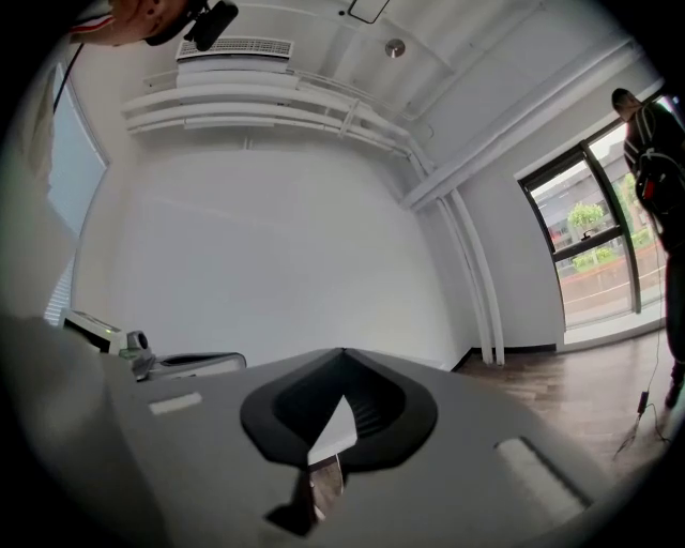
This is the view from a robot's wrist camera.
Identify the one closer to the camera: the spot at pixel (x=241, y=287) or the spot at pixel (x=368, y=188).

The spot at pixel (x=241, y=287)

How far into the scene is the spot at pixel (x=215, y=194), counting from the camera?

Roughly 920 millimetres

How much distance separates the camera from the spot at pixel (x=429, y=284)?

Roughly 1564 millimetres

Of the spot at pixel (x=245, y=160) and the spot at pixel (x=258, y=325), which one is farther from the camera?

The spot at pixel (x=245, y=160)

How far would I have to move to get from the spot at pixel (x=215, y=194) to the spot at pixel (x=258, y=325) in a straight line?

Roughly 984 millimetres

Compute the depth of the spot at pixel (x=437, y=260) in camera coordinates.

Roughly 1752 millimetres

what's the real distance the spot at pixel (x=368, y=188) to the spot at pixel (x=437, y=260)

Roughly 1130 millimetres

